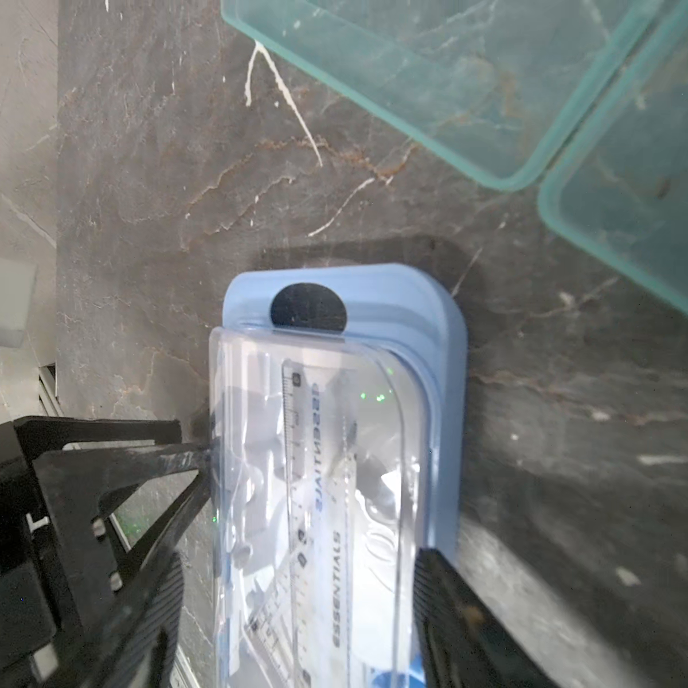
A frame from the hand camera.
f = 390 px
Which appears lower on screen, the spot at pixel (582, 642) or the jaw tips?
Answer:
the spot at pixel (582, 642)
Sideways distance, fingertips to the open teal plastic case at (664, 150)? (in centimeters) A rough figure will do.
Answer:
right by 7 centimeters
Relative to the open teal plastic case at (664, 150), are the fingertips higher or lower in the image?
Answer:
lower
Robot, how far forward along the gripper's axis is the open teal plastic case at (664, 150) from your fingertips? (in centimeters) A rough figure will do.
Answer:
2 centimeters
